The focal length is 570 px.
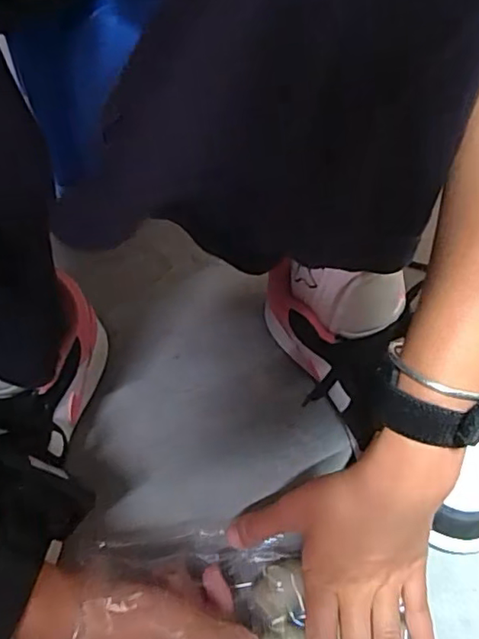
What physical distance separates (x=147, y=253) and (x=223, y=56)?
0.362 meters

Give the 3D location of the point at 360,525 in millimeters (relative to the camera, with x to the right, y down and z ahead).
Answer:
(64, 109, 289)

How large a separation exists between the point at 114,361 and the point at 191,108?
0.981 ft

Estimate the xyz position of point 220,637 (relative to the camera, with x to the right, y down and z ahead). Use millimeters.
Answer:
(-11, 175, 303)

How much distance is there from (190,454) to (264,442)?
5.7 cm

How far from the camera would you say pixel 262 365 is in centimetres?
46.9

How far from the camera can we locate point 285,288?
0.403 metres

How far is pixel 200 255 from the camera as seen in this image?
54.6 centimetres

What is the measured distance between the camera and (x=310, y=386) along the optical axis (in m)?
0.451

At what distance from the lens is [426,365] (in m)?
0.264

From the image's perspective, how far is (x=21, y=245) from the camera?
11.72 inches

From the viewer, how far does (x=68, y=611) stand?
27.3 cm

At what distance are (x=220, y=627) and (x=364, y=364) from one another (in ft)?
0.592

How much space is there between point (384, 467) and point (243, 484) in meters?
0.159

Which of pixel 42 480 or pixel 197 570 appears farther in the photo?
pixel 197 570

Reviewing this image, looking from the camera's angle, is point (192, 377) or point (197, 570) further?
point (192, 377)

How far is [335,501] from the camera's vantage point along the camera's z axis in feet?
0.977

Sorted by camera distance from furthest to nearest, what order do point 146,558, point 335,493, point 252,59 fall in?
point 146,558
point 335,493
point 252,59

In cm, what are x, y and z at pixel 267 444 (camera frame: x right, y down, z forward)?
(2.2, 9.7, 42.9)

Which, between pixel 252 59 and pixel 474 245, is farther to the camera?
pixel 474 245

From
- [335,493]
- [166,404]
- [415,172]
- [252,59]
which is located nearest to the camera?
[252,59]

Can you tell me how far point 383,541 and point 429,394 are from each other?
0.282 ft

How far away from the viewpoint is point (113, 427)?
0.434 metres
